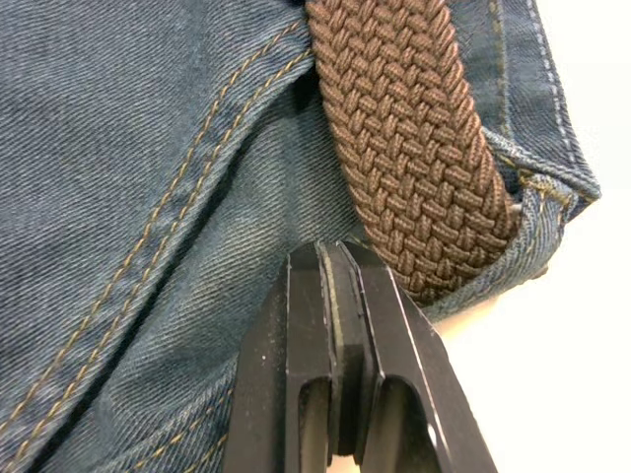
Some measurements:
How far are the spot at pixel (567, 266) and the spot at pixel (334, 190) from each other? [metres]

The spot at pixel (567, 266) and the spot at pixel (334, 190) are 0.066 metres apart.

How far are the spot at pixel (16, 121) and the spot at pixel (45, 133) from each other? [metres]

The spot at pixel (16, 121) and the spot at pixel (45, 133) are 0.007 metres apart.

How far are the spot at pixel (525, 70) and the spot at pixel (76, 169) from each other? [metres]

The spot at pixel (525, 70) and the spot at pixel (76, 169) are 0.117 metres apart.

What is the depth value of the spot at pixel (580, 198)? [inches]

In camera coordinates, the spot at pixel (580, 198) has a depth of 3.7 inches.

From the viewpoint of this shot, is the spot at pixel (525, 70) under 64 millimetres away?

No.

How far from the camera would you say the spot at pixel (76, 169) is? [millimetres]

Relative to the camera, the spot at pixel (76, 169) sits at a depth of 92 millimetres.

